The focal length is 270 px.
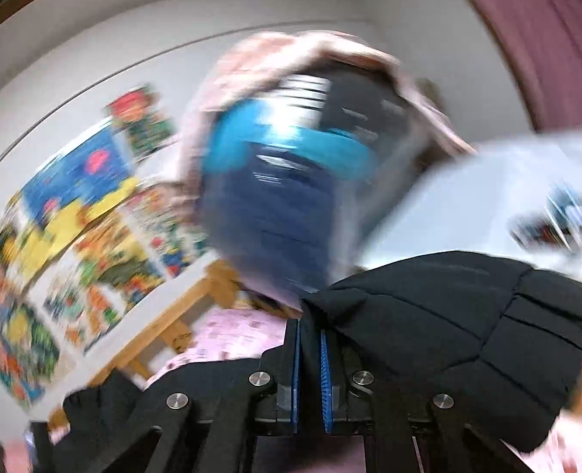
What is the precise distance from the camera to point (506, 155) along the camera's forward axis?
37.5 centimetres

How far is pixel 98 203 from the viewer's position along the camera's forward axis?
83.1 cm

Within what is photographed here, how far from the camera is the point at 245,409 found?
60mm

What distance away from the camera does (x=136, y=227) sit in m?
0.899

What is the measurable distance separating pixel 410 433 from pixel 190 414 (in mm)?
60

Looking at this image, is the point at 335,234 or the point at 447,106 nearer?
the point at 335,234

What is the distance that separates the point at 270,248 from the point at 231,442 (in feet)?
0.830

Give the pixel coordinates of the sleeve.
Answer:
(476,325)

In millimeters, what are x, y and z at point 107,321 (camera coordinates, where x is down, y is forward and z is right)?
(303, 800, -709)

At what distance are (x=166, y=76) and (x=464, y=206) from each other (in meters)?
1.286

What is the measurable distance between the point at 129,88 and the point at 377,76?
111.2cm

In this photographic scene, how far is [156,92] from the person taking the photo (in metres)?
0.962

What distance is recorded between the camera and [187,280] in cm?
97.4

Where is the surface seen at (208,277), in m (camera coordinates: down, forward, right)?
(0.152, 0.962, -0.311)

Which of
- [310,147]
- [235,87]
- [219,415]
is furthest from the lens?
[235,87]

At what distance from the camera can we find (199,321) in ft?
3.012

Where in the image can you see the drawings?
(65, 235)

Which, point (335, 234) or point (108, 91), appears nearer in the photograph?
point (335, 234)

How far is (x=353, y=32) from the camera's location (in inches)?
59.66
